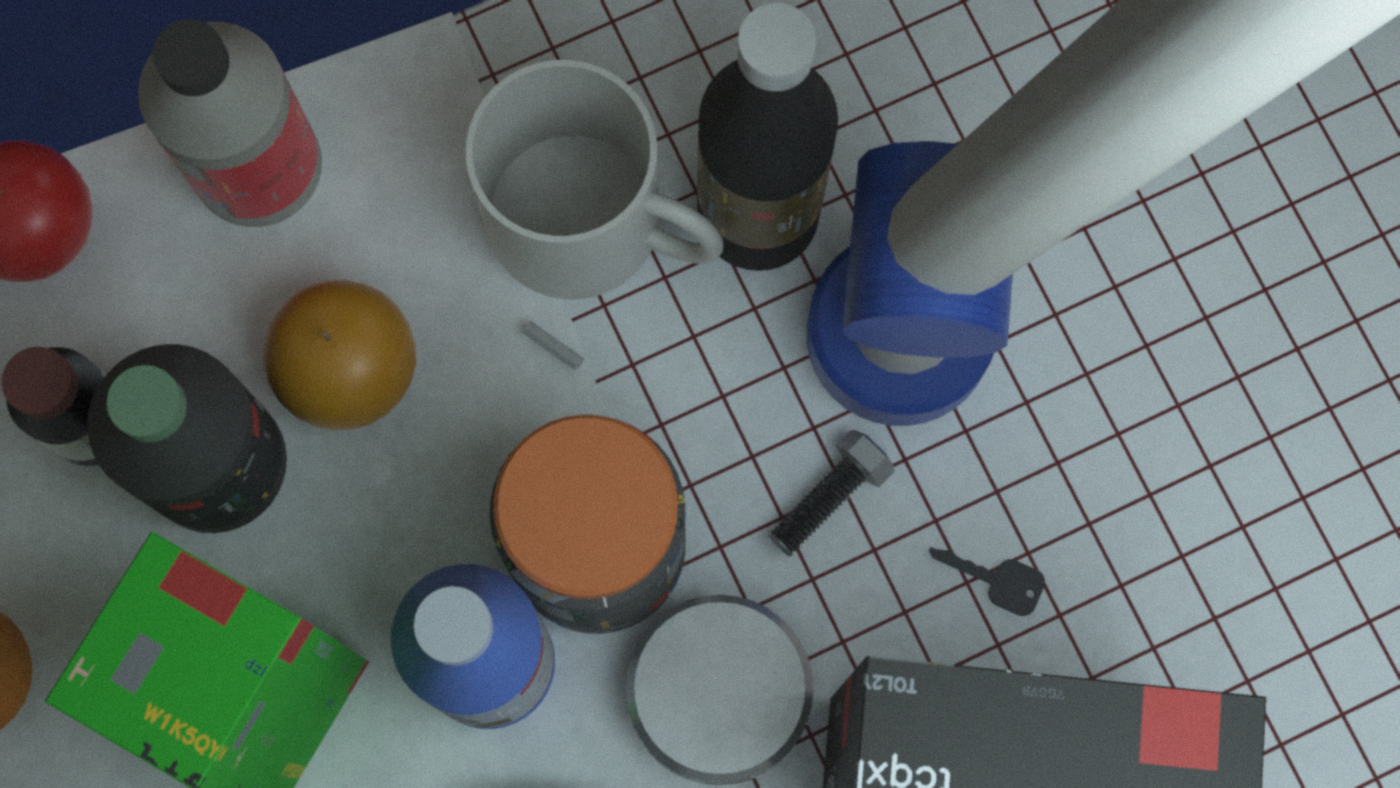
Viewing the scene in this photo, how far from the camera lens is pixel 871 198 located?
35.76 inches

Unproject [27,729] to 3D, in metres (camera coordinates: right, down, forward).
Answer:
(-0.312, 0.156, 1.028)

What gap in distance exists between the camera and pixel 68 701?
2.768 feet

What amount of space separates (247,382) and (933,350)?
1.119 ft

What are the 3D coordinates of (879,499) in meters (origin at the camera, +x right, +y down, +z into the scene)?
(0.085, 0.050, 1.054)

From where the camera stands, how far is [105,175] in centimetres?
108.4

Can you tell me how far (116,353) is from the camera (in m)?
1.07

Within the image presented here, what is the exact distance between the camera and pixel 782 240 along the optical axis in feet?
3.38

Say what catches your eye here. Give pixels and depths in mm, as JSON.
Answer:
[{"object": "mug", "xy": [574, 181], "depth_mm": 1081}, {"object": "bottle", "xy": [473, 646], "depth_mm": 871}]

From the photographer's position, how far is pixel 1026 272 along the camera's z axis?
107.8 centimetres

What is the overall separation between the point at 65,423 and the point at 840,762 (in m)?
0.37

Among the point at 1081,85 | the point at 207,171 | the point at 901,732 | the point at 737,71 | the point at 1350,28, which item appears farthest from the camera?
the point at 207,171

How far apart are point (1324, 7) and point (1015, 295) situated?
1.645 feet

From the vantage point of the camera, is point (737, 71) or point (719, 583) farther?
point (719, 583)

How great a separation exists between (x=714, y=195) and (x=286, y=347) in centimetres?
20.6

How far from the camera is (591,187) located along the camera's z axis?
3.545 feet

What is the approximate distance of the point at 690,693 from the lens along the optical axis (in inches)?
39.32

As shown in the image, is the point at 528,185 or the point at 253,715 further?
the point at 528,185
